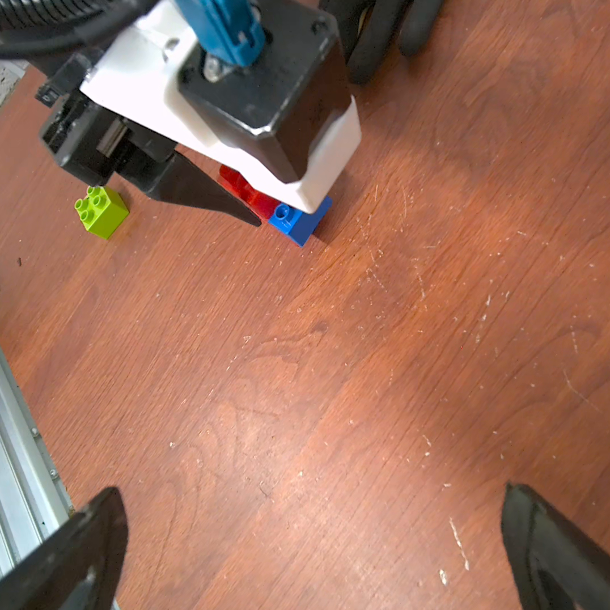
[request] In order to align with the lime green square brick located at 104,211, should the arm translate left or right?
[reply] I'd say left.
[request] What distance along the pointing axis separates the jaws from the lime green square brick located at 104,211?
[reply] Roughly 0.245 meters.
